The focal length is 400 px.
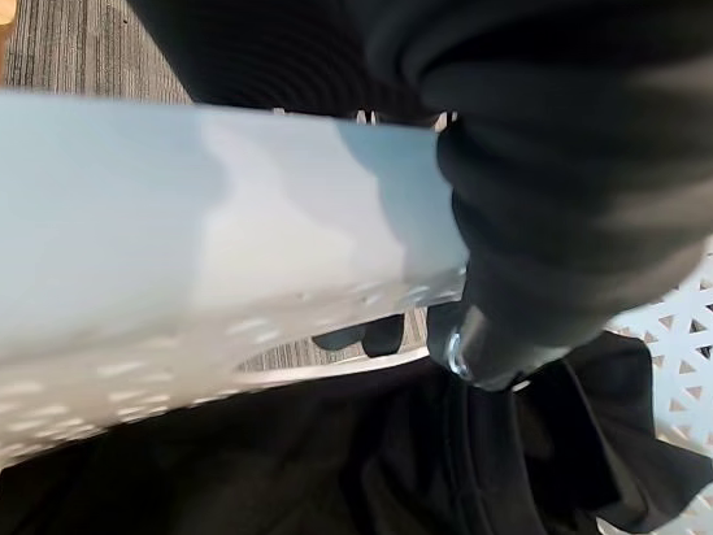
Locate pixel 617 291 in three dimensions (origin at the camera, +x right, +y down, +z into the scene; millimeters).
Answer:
(39, 4, 58)

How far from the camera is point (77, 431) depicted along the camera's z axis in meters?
0.108

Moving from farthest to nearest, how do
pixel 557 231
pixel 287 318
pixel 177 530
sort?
pixel 177 530 > pixel 287 318 > pixel 557 231

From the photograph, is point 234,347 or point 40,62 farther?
point 40,62

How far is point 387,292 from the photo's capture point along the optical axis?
3.09 inches

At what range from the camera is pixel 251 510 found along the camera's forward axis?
5.09 inches

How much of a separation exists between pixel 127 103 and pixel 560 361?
18.5 cm

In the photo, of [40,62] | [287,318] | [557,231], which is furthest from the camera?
[40,62]

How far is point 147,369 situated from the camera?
7.6 cm

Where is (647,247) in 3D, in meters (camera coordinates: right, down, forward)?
(0.038, -0.003, 0.052)

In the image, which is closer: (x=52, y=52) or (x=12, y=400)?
(x=12, y=400)

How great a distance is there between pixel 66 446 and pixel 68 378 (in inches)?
3.20

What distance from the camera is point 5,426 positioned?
0.258 ft

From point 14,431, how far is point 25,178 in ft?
0.215

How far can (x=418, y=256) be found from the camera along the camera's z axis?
0.236 feet

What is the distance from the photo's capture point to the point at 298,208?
0.200 ft

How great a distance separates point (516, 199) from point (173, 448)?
132 mm

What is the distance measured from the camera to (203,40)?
0.063 metres

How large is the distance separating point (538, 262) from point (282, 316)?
0.143ft

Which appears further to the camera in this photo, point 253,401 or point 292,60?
point 253,401

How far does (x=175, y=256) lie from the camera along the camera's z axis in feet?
0.179

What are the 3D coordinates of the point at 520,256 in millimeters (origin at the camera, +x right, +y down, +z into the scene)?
(24, -2, 60)
